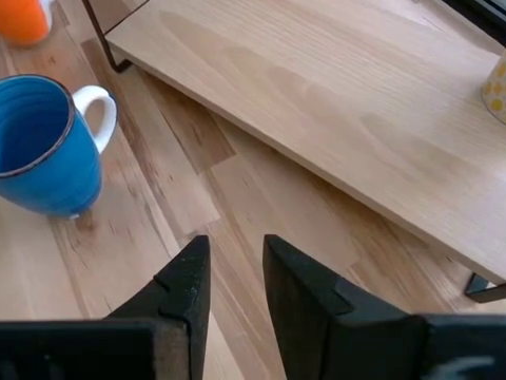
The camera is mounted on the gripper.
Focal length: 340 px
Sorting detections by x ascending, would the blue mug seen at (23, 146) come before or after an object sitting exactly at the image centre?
before
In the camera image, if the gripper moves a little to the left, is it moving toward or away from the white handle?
toward
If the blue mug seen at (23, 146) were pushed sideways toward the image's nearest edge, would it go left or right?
left
